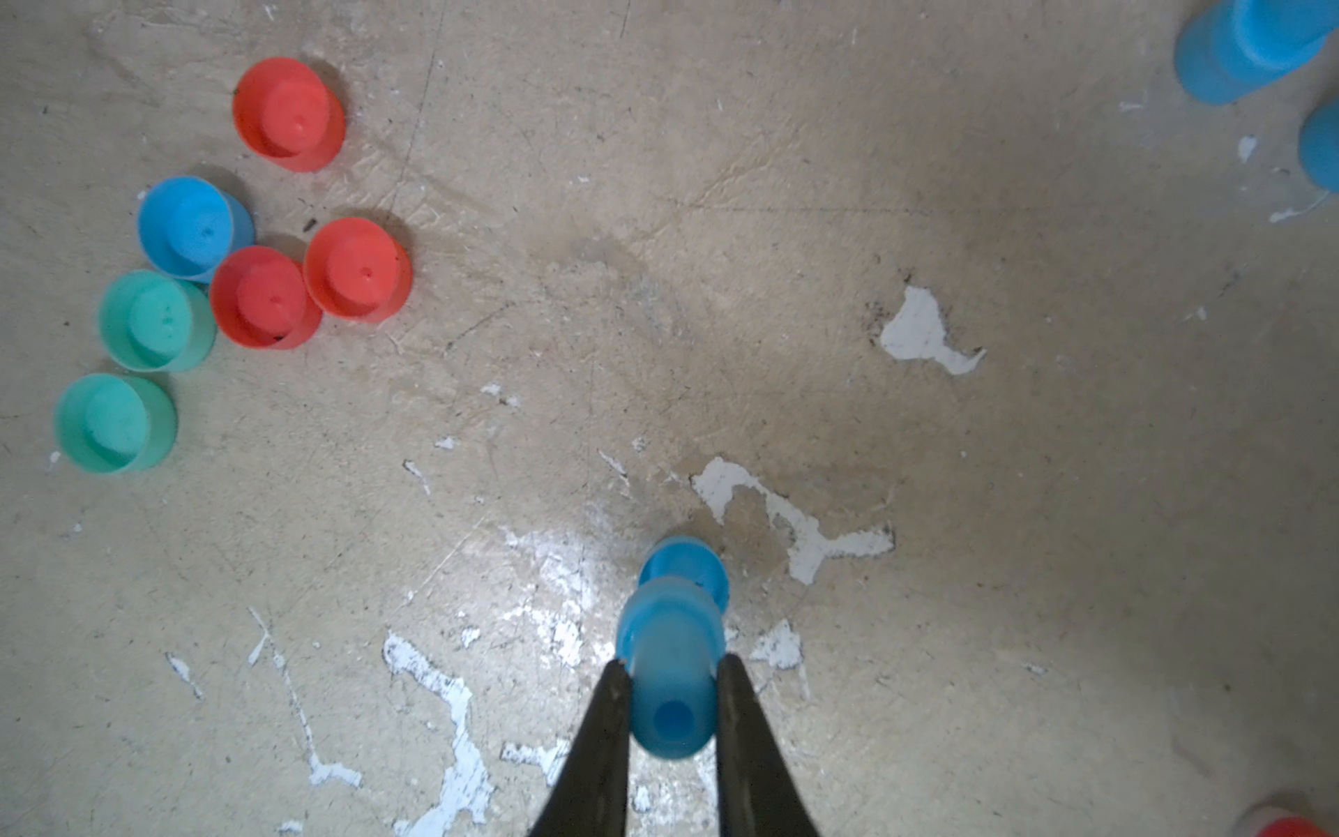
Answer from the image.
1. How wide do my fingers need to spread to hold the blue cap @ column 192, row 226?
around 27 millimeters
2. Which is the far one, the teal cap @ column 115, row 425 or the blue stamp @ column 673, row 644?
the teal cap
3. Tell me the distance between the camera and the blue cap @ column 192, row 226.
around 135 millimeters
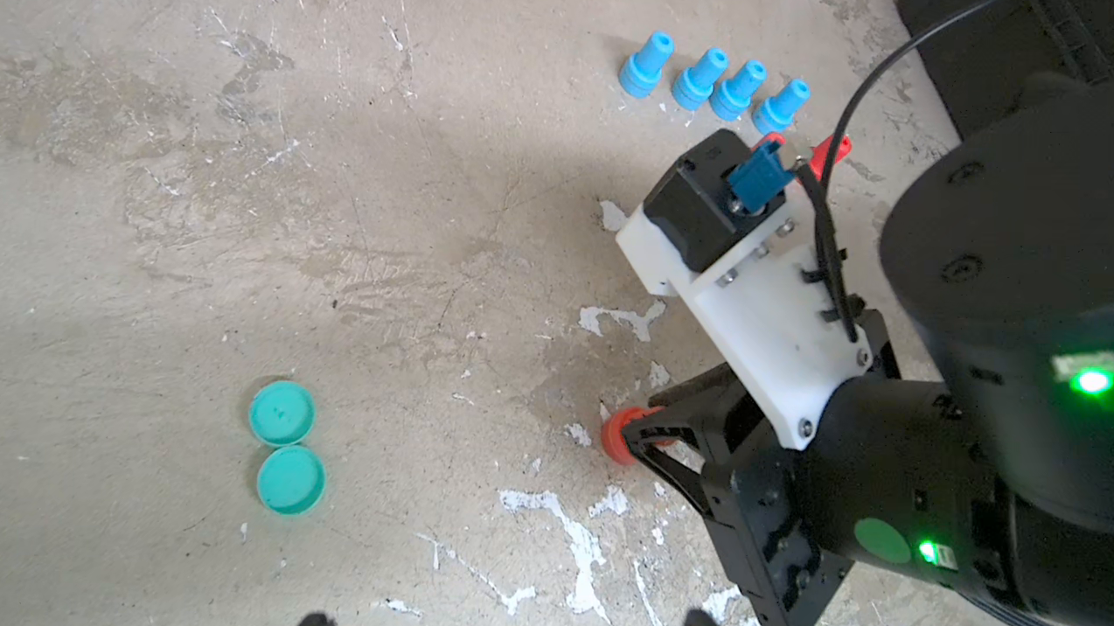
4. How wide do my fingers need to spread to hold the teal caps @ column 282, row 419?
around 26 millimeters
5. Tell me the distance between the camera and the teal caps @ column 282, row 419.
around 251 millimeters
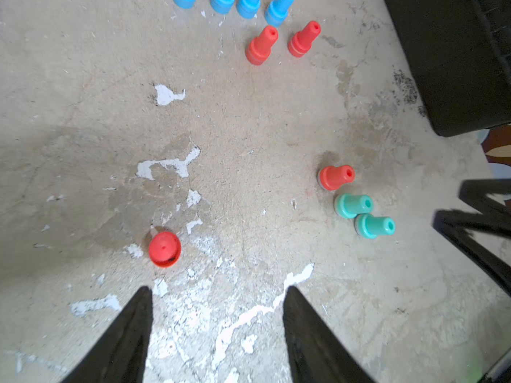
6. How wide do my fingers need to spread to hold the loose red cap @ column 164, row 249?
around 27 millimeters
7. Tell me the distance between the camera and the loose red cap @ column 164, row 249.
around 203 millimeters
